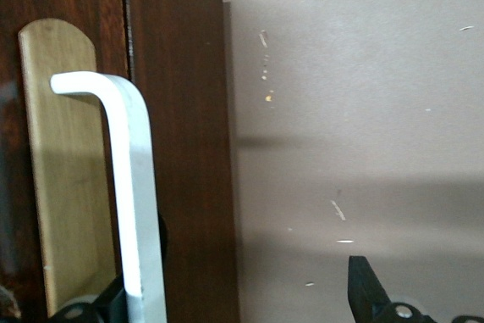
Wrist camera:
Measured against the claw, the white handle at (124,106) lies left.
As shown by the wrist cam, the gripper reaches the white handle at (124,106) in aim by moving up.
